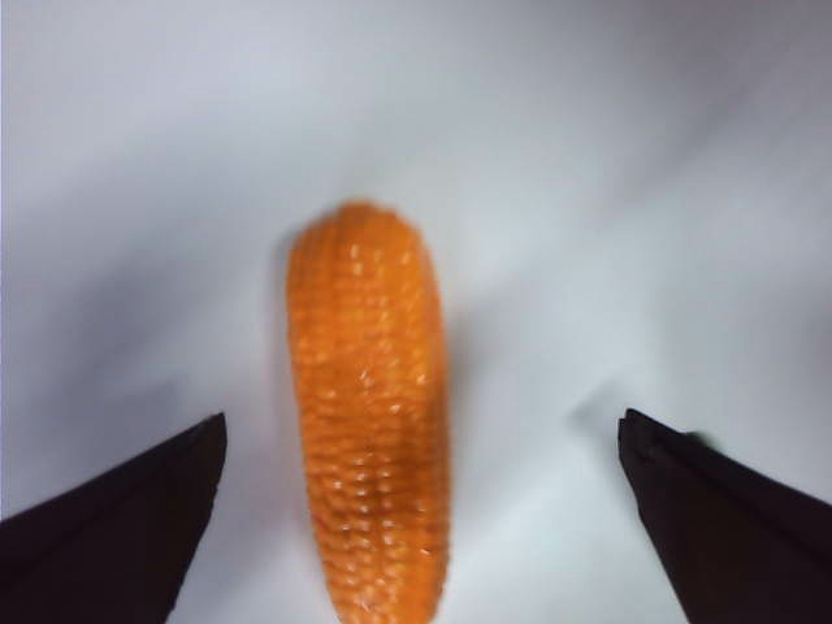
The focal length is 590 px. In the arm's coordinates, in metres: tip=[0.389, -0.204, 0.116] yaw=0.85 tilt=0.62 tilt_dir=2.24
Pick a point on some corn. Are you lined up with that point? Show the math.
Corn: at (362, 298)
Spot straight below the gripper: (408, 439)
Error right in the image ≈ -0.014 m
Error up in the image ≈ 0.041 m
Image right, in the arm's axes = (cos(yaw), sin(yaw)) = (cos(0.85), sin(0.85)) = (0.660, 0.751)
Image up, in the arm's axes = (-sin(yaw), cos(yaw)) = (-0.751, 0.660)
Move = error right × image right + error up × image up = -0.014 × (0.660, 0.751) + 0.041 × (-0.751, 0.660) = (-0.040, 0.017) m
New position = tip + move = (0.389, -0.204) + (-0.040, 0.017) = (0.349, -0.187) m
Length of the move = √((-0.040)² + 0.017²) = 0.043 m
Lined up (within 0.02 m)? 0.043 ≥ 0.02, so no
